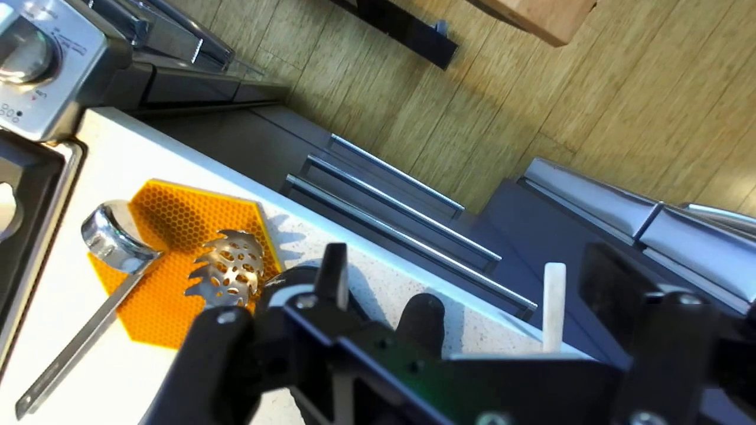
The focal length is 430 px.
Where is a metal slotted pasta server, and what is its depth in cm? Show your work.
Location: (229, 275)
Opposite edges: (198, 257), (260, 286)
Apparent span = √((260 - 198)² + (286 - 257)²) = 68 px
True span ≈ 5.9 cm
Depth = focal length · true span / apparent span = 430 · 5.9 / 68 = 37.3 cm
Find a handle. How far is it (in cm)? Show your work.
Location: (321, 195)
Opposite edges: (289, 175), (532, 313)
Apparent span = √((532 - 289)² + (313 - 175)²) = 279 px
True span ≈ 32.4 cm
Depth = focal length · true span / apparent span = 430 · 32.4 / 279 = 49.9 cm
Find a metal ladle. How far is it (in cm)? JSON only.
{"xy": [114, 241], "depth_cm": 33.4}
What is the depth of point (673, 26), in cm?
121.3
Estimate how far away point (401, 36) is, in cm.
115.4
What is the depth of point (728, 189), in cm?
133.1
